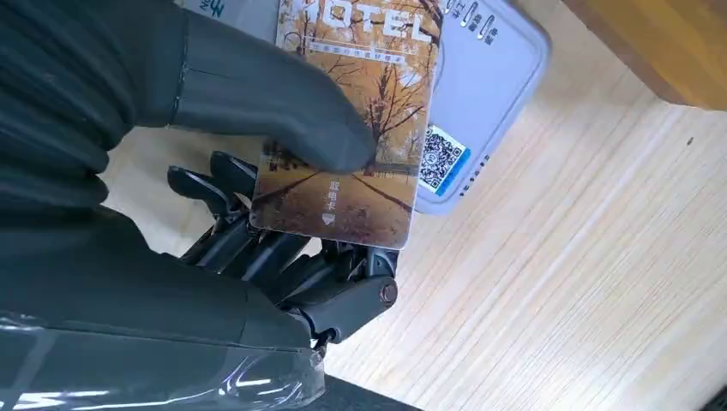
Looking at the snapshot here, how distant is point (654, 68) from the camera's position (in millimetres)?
164

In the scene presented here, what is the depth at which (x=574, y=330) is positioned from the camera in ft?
0.710

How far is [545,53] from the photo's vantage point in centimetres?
13.8

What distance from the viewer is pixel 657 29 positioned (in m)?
0.142

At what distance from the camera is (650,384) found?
0.820 ft

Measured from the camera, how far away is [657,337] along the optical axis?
0.233 metres

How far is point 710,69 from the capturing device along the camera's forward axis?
0.470 ft

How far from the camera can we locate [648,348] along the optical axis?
236 millimetres

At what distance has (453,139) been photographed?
145mm
